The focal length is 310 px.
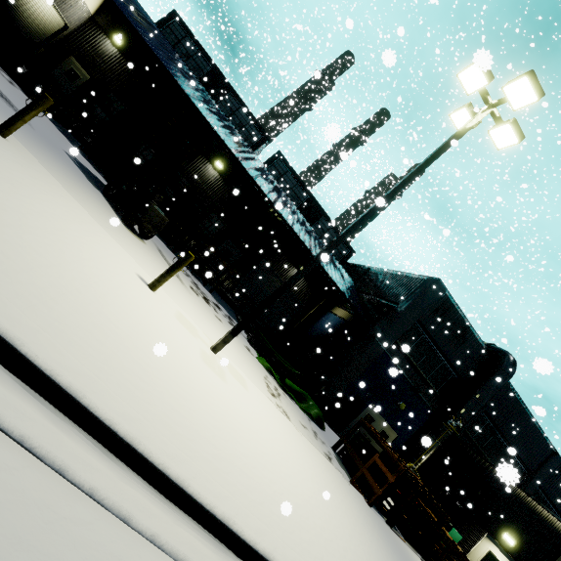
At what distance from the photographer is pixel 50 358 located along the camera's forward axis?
2696 mm

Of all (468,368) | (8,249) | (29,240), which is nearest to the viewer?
(8,249)

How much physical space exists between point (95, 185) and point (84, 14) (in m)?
14.7

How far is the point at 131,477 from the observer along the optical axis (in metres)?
2.78

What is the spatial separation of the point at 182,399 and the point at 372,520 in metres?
7.69

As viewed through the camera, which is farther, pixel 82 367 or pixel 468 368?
pixel 468 368

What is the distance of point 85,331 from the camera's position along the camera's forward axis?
3.50m

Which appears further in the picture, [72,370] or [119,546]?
[72,370]

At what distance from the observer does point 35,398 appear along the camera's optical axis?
8.40ft

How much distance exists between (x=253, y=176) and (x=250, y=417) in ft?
43.5

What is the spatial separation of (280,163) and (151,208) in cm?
1698

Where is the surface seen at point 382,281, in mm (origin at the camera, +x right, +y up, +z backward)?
(7357, -88, -22380)

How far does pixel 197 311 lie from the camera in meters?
10.4

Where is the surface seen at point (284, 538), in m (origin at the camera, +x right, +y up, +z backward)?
(0.06, -3.12, -3.84)

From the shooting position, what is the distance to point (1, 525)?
1824 mm

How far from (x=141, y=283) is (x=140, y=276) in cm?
49

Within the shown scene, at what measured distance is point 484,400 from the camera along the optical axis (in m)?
18.2

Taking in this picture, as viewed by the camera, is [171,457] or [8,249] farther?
[8,249]

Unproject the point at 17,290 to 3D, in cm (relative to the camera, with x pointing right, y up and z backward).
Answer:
(-250, -10, -300)

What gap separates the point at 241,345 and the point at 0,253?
1005 cm

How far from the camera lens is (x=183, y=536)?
279cm

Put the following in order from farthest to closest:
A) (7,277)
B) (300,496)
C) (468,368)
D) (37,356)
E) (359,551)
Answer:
(468,368) > (359,551) > (300,496) > (7,277) > (37,356)

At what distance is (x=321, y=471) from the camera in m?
7.77
